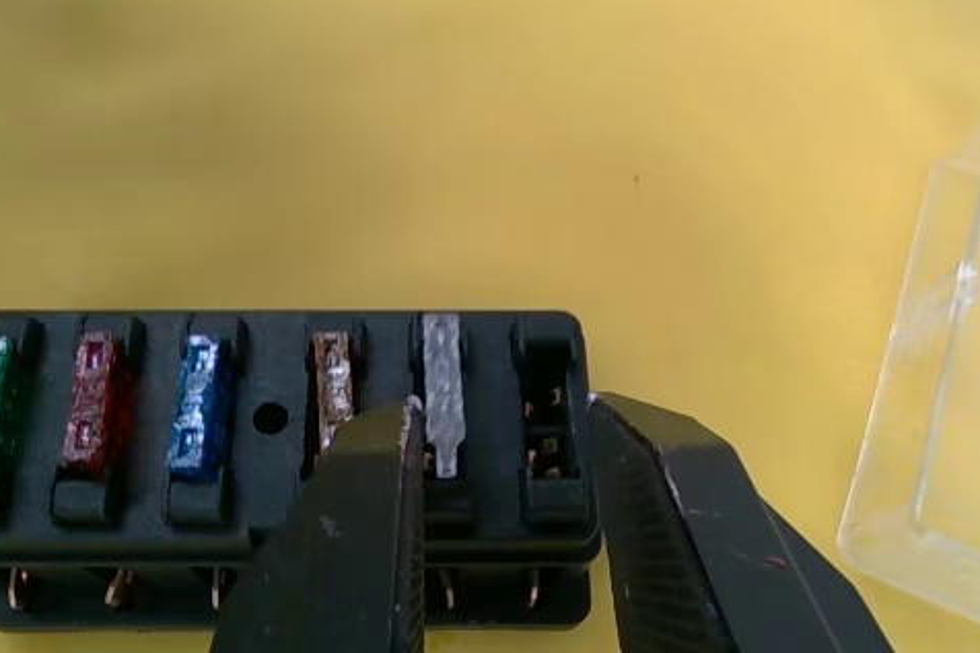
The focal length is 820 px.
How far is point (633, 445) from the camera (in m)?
0.08
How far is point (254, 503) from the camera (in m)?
0.11
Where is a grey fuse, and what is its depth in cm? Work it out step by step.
Pixel: (443, 396)
Edges: (442, 313), (447, 478)
Size in the image = √((447 − 442)² + (478 − 313)²) = 165 px
Actual size ≈ 2.5 cm
Depth = focal length × actual size / size in the image = 820 × 2.5 / 165 = 12.4 cm
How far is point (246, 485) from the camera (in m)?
0.11
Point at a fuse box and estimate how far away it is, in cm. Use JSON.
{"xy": [268, 441], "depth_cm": 11.4}
